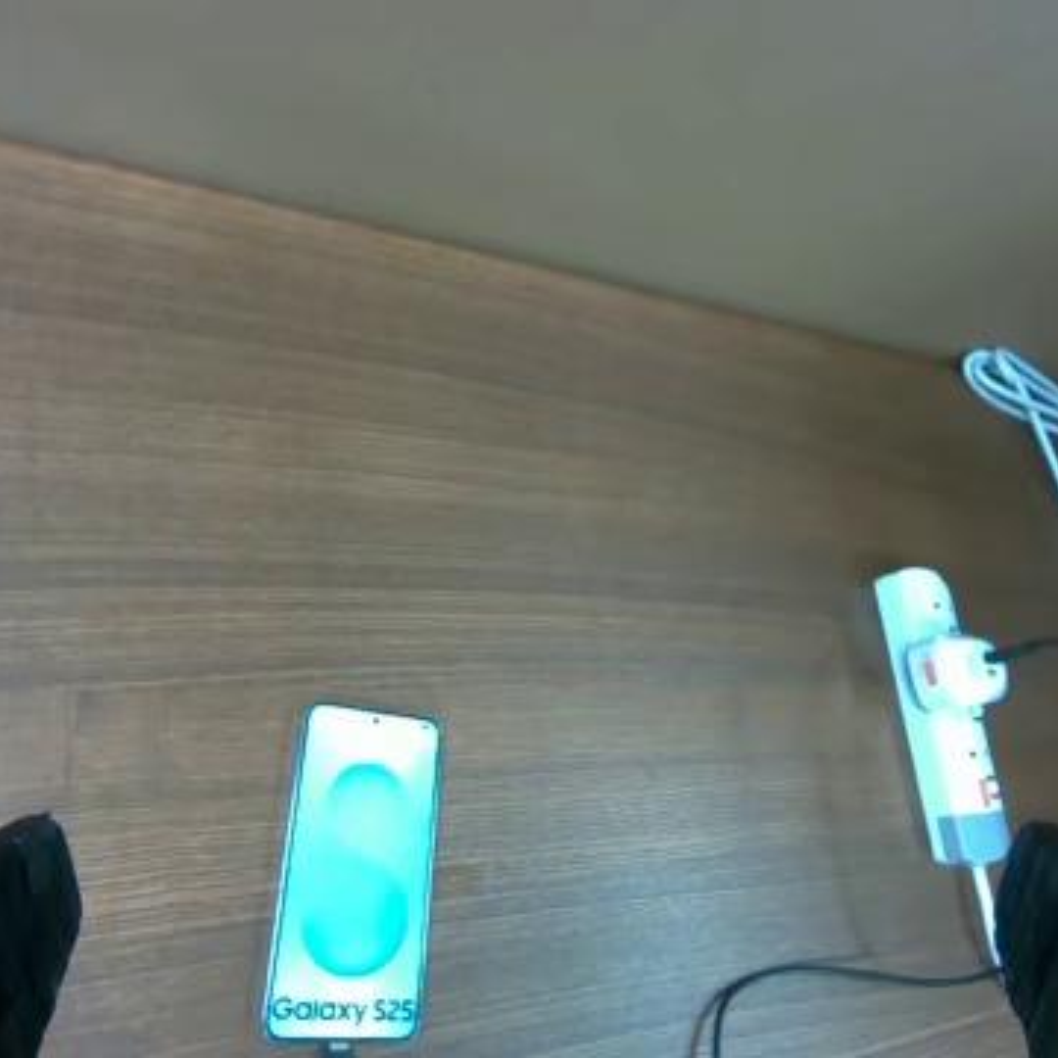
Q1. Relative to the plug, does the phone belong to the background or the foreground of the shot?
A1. the foreground

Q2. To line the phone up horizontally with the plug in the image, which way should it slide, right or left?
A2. right

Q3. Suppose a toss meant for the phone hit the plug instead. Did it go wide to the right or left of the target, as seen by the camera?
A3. right

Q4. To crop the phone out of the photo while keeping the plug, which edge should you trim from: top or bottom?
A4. bottom

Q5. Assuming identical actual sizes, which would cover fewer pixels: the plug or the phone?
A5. the plug

